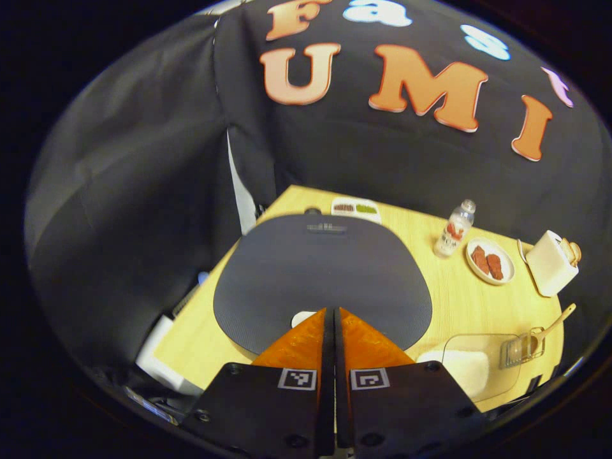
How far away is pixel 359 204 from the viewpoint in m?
0.70

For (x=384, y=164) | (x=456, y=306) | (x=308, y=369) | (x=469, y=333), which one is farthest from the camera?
(x=384, y=164)

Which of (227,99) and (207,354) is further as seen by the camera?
(227,99)

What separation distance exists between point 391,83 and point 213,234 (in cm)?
120.6

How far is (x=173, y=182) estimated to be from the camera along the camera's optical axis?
27.29 inches

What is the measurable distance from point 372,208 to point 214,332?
63.5 cm

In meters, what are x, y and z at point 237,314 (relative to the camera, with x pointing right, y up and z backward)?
(-0.068, -0.092, -0.173)

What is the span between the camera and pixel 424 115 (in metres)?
0.46

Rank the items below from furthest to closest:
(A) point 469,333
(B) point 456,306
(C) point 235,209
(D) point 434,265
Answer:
1. (C) point 235,209
2. (D) point 434,265
3. (B) point 456,306
4. (A) point 469,333

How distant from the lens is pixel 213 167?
92.8 centimetres

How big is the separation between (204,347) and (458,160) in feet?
3.06

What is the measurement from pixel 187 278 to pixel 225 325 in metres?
1.00

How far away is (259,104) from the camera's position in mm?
740

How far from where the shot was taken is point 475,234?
578 mm

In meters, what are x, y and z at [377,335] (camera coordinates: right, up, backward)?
(0.041, -0.072, -0.101)

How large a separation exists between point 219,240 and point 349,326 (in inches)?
49.16

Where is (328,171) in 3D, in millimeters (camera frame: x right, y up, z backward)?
(88, 265, -787)

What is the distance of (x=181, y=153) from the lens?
68.0cm

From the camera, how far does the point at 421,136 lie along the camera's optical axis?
51.9 centimetres

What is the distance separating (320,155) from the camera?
754 mm

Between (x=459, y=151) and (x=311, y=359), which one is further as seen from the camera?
(x=459, y=151)

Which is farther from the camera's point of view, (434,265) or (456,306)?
(434,265)

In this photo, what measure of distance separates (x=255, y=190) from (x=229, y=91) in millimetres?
672
